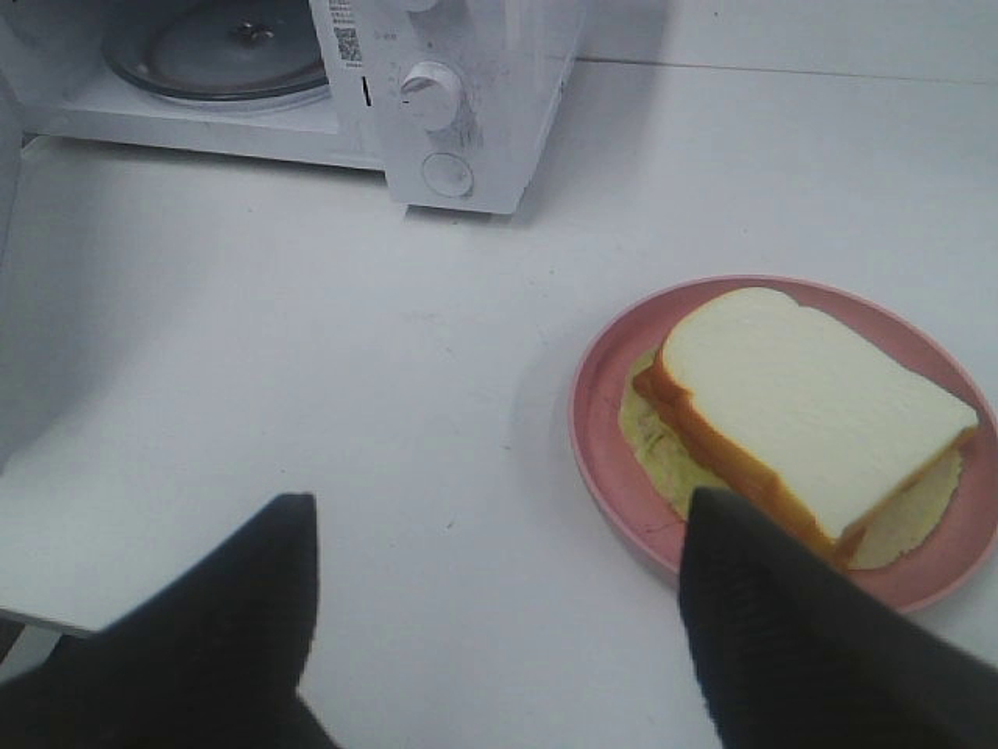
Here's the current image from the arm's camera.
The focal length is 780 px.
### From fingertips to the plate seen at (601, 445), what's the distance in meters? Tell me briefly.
The separation between the fingertips and the plate seen at (601, 445) measures 0.301 metres.

